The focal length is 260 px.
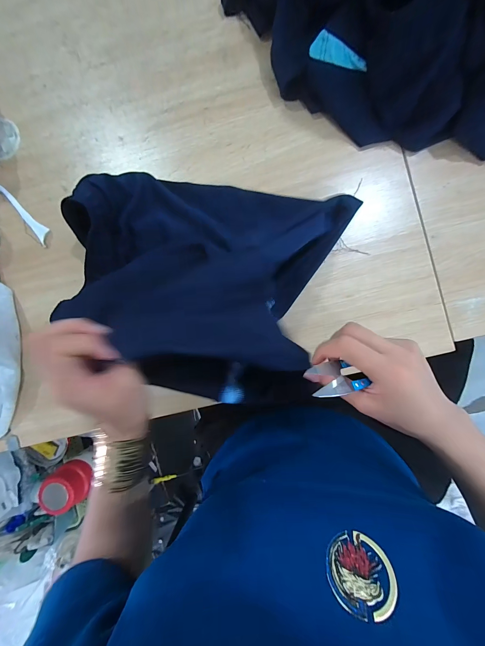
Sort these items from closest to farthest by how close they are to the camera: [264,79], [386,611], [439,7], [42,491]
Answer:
1. [386,611]
2. [439,7]
3. [264,79]
4. [42,491]

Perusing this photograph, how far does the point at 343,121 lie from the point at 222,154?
7.18 inches

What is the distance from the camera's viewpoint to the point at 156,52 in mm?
400

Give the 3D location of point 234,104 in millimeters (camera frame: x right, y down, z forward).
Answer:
(-12, -331, 390)

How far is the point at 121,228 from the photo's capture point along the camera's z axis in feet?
1.206

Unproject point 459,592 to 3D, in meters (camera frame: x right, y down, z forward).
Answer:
(0.123, 0.152, 0.145)

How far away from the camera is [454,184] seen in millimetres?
363

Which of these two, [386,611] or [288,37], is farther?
[288,37]

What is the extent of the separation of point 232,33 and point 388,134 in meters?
0.281

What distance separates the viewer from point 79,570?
0.228 metres

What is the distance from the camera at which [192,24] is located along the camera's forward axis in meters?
0.391

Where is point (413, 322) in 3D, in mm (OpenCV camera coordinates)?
(245, -1, 367)

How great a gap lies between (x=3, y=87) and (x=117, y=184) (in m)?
0.294

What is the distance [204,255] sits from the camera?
1.005 feet

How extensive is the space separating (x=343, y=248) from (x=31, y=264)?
1.596ft

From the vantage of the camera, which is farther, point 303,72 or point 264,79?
point 264,79

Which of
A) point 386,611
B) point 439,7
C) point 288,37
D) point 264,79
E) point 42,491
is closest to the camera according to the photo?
point 386,611

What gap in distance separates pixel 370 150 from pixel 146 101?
351mm

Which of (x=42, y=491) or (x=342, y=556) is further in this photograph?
(x=42, y=491)

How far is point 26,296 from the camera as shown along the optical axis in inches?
16.02

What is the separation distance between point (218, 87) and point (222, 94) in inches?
0.51

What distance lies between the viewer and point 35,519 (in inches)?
25.60

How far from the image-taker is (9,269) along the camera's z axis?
16.20 inches
